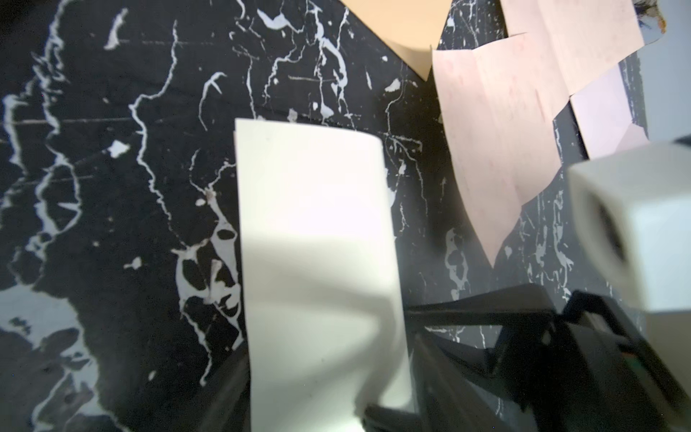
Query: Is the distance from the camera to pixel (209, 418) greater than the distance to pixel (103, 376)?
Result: No.
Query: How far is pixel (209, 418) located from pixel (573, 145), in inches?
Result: 16
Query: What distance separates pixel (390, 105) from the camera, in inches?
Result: 6
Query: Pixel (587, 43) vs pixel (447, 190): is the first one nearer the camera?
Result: No.
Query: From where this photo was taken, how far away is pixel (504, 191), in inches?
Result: 8
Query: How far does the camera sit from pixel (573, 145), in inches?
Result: 12
